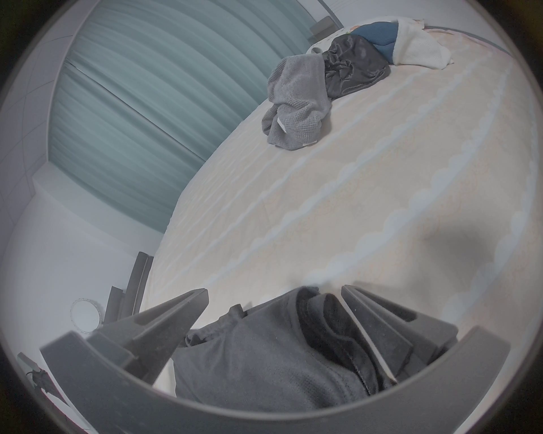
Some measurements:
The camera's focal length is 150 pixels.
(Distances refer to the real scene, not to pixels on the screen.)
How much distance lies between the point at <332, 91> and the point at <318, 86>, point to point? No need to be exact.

The vector from the point at <332, 91> to the point at <318, 86> has a length of 38 mm.

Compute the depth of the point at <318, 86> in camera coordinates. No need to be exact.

The point at <318, 86> appears at a camera distance of 212 mm.

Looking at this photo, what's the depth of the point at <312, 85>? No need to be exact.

From the viewpoint of this photo, the point at <312, 85> is 204 mm away.

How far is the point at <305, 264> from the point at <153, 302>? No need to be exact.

Straight-line distance, the point at <305, 264> to the point at <153, 302>: 664 mm.

